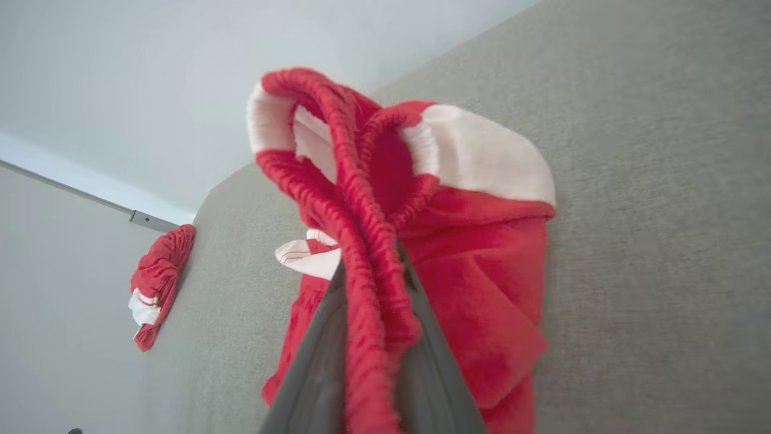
How long is the garment seen at (161,264) physically?
Approximately 212 millimeters.
Give me the range from the camera to the garment seen at (161,264).
Approximately 466 millimeters.
